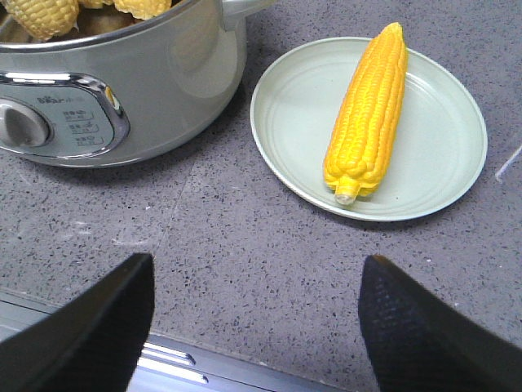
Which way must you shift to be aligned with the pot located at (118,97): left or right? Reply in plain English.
left

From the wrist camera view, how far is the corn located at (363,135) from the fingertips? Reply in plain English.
I'd put it at 21.0 centimeters.

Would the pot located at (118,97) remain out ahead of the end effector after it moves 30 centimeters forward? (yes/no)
No.

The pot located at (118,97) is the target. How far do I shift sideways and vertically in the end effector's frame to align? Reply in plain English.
It's 9.0 centimeters to the left and 2.9 centimeters up.

